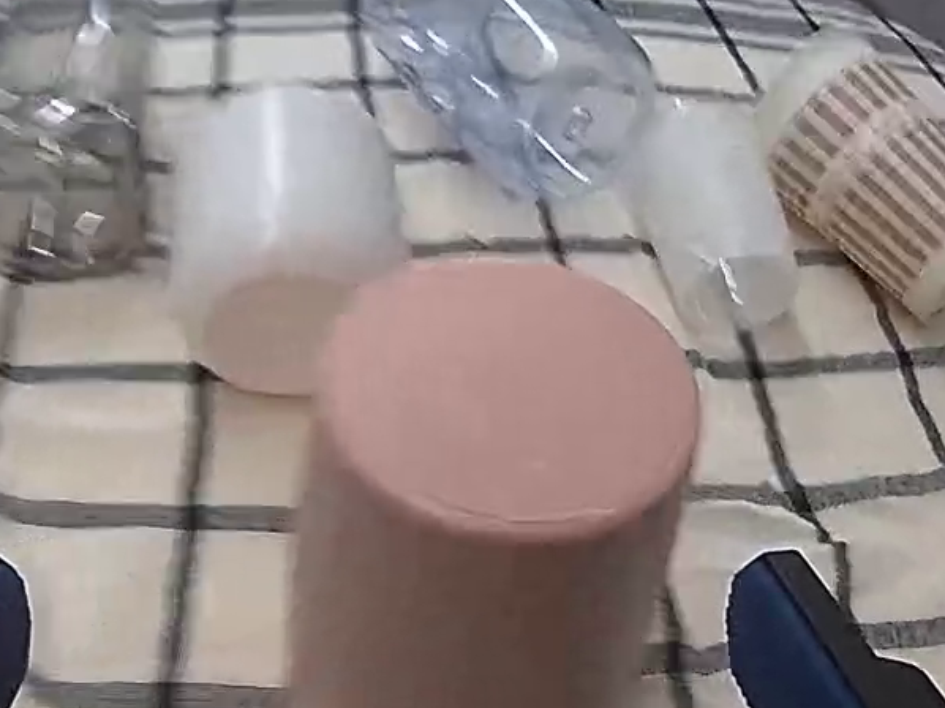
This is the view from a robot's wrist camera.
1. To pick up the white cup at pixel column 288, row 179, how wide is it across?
Roughly 2.4 inches
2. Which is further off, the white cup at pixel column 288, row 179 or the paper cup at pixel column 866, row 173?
The paper cup
